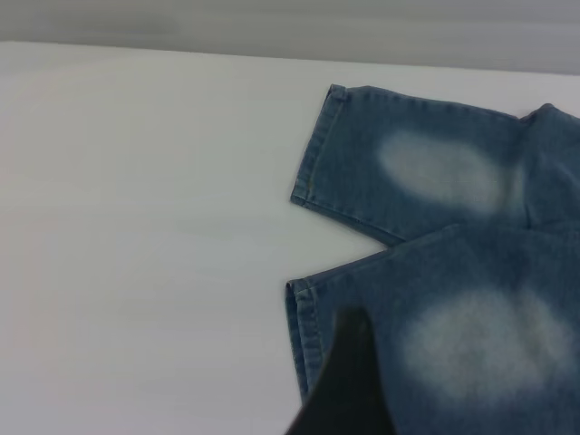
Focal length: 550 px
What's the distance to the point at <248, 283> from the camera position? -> 53.7 cm.
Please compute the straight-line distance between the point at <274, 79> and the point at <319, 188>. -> 18.0 cm.
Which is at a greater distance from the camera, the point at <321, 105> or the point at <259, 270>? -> The point at <321, 105>.
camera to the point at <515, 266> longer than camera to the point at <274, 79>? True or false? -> False.
